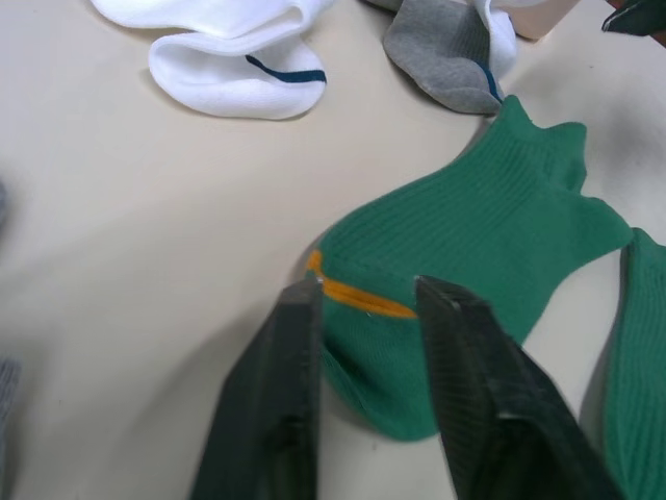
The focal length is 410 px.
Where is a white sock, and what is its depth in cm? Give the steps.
Pixel: (206, 72)
Opposite edges: (152, 73), (325, 79)
Size in pixels = sqrt((325 - 152)**2 + (79 - 73)**2) = 173 px
Physical size ~ 7.3 cm
Depth = focal length * physical size / size in pixels = 410 * 7.3 / 173 = 17.3 cm
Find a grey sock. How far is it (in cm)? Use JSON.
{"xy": [435, 41], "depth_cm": 24.2}
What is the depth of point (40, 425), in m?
0.096
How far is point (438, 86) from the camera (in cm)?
22.4
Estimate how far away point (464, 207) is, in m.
0.173
